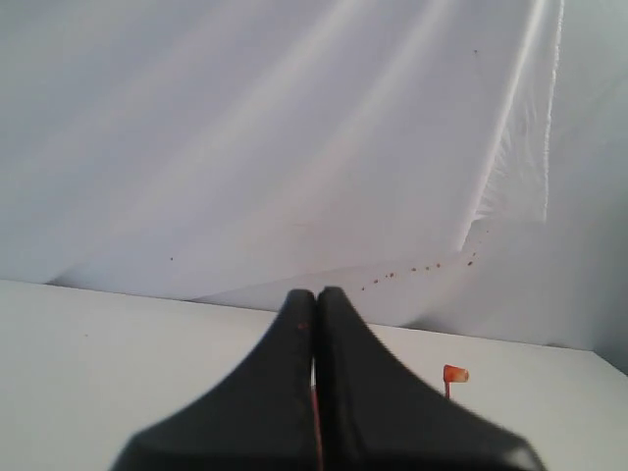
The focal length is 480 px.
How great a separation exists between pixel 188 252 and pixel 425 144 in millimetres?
376

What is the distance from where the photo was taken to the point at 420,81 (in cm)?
67.2

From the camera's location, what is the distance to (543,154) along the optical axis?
2.498 feet

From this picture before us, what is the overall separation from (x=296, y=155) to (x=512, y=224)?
0.384m

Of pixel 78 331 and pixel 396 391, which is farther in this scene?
pixel 78 331

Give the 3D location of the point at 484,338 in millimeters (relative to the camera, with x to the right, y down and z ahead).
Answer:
(305, 221, 863)

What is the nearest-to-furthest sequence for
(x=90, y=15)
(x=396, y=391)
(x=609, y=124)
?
(x=396, y=391), (x=90, y=15), (x=609, y=124)

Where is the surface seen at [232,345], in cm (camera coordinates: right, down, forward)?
(-10.5, 17.2, 63.2)

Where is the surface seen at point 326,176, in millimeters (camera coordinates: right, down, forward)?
(20, -54, 691)

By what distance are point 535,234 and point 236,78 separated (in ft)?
1.799

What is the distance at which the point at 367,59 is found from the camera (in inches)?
25.40

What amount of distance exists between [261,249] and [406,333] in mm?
287

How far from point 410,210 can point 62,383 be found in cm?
50.5

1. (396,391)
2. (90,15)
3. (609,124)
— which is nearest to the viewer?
(396,391)

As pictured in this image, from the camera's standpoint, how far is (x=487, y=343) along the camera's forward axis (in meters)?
0.843

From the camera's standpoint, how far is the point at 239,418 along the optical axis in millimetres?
64

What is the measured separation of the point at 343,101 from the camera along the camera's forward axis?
2.161ft

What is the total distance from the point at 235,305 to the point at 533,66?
0.559m

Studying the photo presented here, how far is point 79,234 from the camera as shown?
647 mm

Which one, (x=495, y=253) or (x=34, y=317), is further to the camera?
(x=495, y=253)

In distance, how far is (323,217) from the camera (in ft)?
2.339

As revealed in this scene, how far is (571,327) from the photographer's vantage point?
907mm

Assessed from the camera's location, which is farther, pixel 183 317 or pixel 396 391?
pixel 183 317
